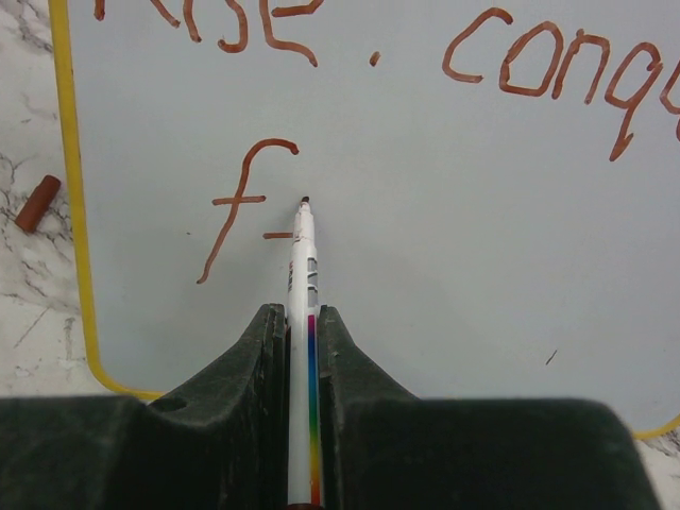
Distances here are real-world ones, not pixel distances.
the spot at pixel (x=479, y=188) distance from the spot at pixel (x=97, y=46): 6.4 inches
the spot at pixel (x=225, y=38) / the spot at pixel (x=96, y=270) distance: 4.7 inches
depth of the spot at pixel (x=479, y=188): 8.0 inches
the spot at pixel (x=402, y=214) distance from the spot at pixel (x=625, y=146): 3.9 inches
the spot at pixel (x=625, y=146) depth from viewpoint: 7.9 inches
